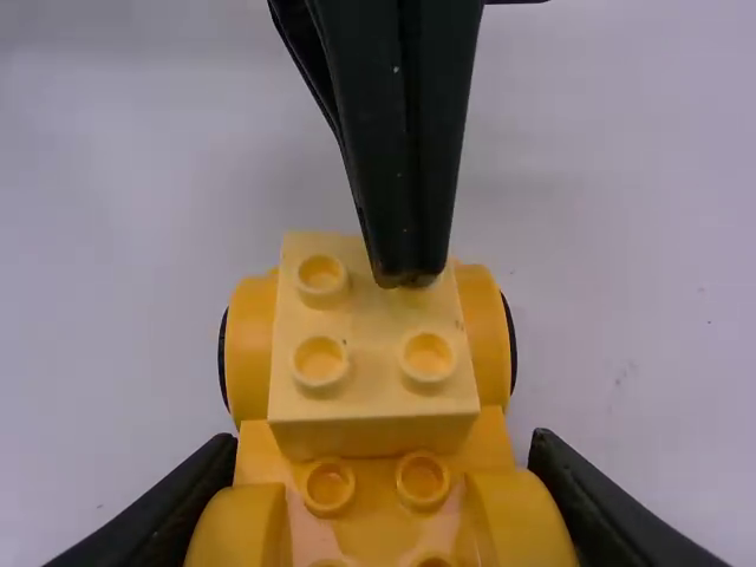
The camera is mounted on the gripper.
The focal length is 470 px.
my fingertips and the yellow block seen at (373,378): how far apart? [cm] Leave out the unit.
2.9

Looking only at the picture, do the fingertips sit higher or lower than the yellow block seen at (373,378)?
lower

